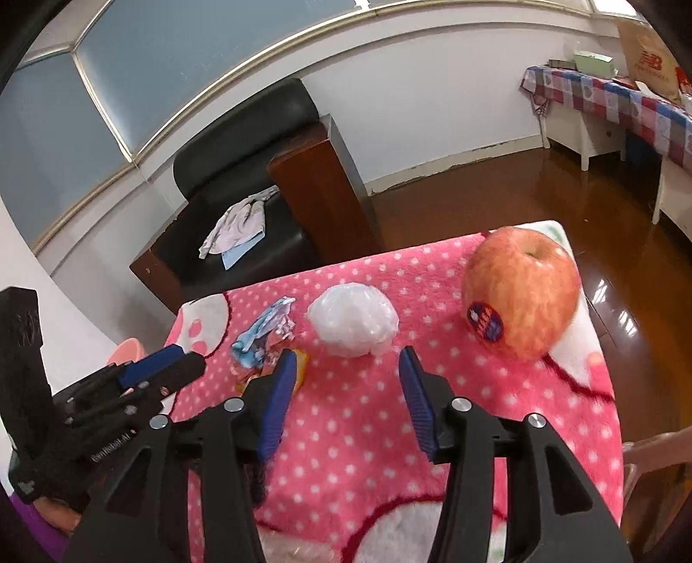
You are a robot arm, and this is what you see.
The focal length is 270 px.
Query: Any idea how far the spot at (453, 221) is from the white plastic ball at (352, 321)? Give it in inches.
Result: 40.5 in
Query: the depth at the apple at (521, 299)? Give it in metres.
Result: 0.114 m
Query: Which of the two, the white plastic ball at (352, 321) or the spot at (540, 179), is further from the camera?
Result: the spot at (540, 179)
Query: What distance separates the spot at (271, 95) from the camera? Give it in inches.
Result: 37.3 in
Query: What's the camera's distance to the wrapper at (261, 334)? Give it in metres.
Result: 0.210 m
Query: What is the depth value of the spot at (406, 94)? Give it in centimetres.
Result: 105.6 cm
